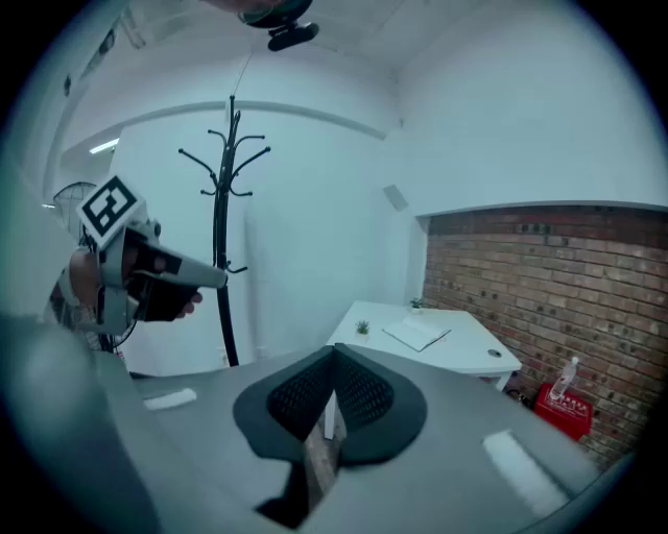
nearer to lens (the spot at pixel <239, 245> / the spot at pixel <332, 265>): spot at pixel <239, 245>
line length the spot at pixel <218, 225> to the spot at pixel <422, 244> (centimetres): 137.1
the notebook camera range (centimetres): 62.8
